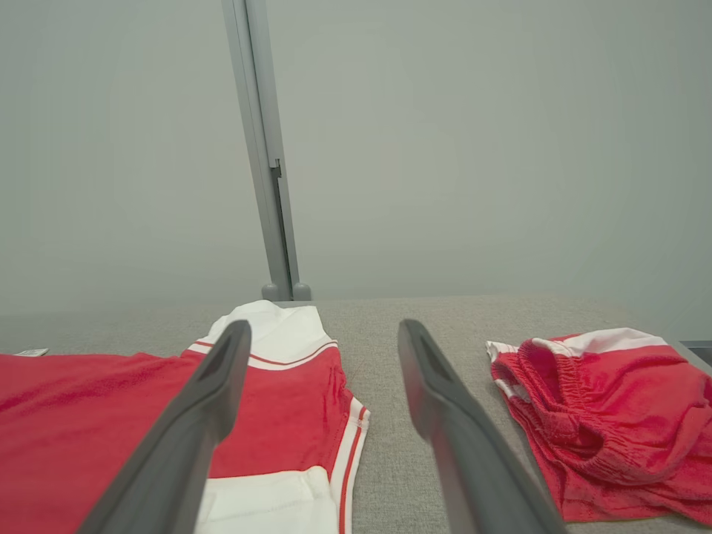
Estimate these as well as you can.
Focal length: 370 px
Prompt: Depth estimate for the spot at pixel (153, 61), please.
Response: 65 centimetres.

Prompt: depth from camera for the spot at pixel (673, 250)
Response: 77 centimetres.

Prompt: please estimate depth for the spot at pixel (156, 87)
Response: 66 centimetres.

Prompt: What's the z-distance of the spot at pixel (613, 453) from the camera?
Response: 21 centimetres.

Prompt: Depth of the spot at pixel (369, 185) from the viewer?
Response: 73 centimetres.

Prompt: What's the camera depth reading for the spot at pixel (694, 182)?
Response: 72 centimetres.

